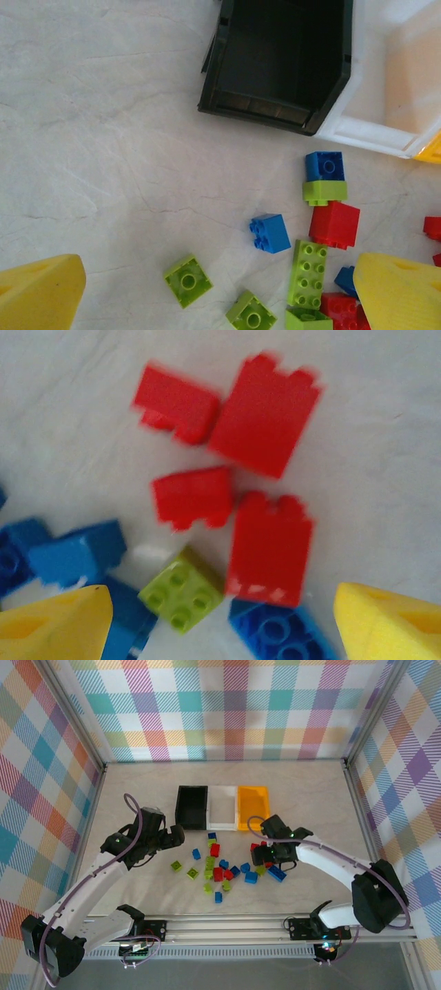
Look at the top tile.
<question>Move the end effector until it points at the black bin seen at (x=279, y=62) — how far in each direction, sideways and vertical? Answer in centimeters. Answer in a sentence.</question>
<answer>Go 7.1cm right and 4.4cm up.</answer>
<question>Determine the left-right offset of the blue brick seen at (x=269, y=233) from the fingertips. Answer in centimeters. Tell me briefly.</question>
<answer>4.7cm right, roughly.</answer>
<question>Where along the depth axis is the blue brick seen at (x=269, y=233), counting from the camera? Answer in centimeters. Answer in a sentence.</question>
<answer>It's about 24.2cm away.</answer>
